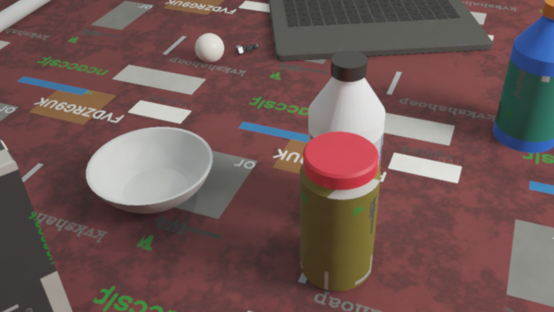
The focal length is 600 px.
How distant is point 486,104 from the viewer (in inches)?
29.01

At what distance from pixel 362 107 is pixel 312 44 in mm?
371

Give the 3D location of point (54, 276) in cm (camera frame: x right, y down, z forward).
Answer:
(-14.6, 7.9, 39.5)

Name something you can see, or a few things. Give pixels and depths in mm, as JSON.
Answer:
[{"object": "bolt", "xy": [245, 48], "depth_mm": 853}, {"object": "jar", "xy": [338, 209], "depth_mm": 449}, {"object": "bottle", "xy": [539, 79], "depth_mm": 604}]

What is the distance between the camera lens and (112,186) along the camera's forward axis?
61.5 centimetres

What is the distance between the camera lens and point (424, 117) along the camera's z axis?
0.718 m

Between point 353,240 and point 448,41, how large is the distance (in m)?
0.477

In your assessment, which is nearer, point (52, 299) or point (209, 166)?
point (52, 299)

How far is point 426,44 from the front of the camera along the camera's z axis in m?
0.839

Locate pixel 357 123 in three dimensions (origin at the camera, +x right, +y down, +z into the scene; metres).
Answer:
(0.067, -0.027, 0.496)

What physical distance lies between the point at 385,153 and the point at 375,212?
201mm

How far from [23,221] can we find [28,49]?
60.1cm

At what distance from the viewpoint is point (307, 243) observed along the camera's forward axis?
0.491m

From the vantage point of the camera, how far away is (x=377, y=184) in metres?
0.455

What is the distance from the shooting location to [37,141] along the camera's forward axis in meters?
0.701

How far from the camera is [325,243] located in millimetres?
474
